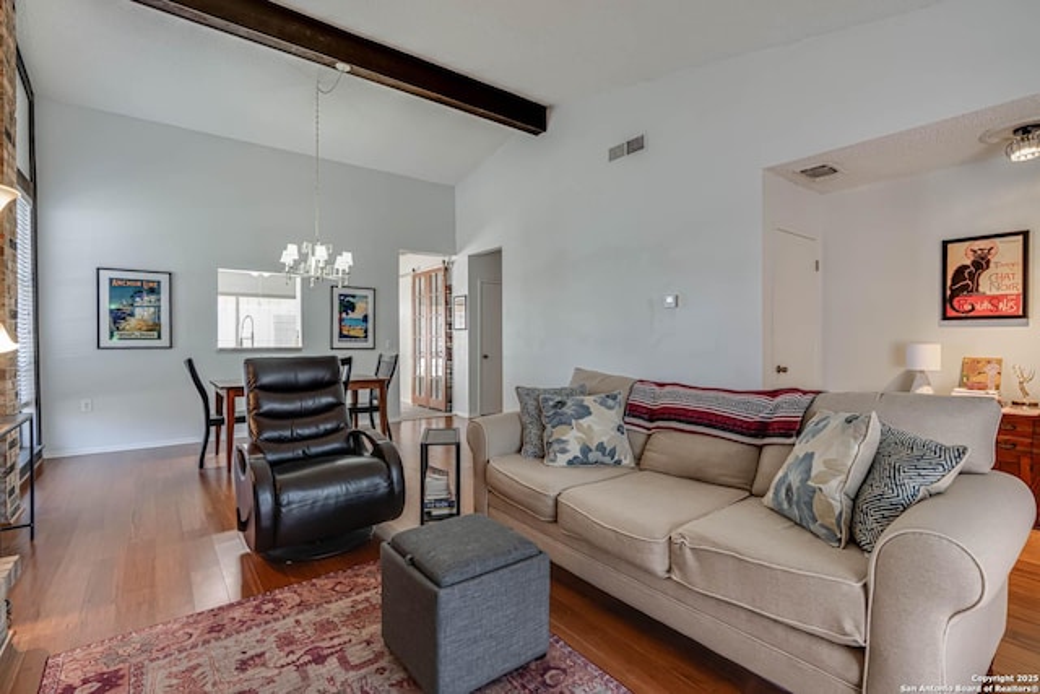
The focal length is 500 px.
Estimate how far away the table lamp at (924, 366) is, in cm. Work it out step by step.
Edge pixels: (923, 342), (923, 393)
Physical size: about 35.0 cm
Size in pixels = 393 - 342 = 51 px
Distance = focal length * physical size / size in pixels = 500 * 35.0 / 51 = 343.1 cm
